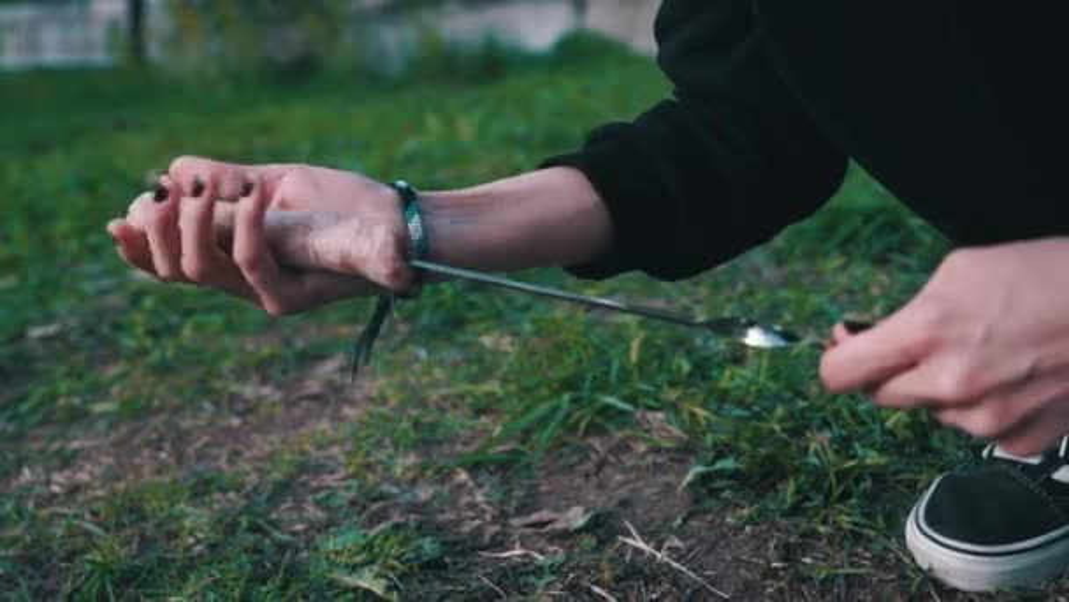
[INFO] real length of the teal beaded bracelet located at 391,298: 0.12 m
[INFO] the teal beaded bracelet located at 391,298 depth (from camera): 1.22 m
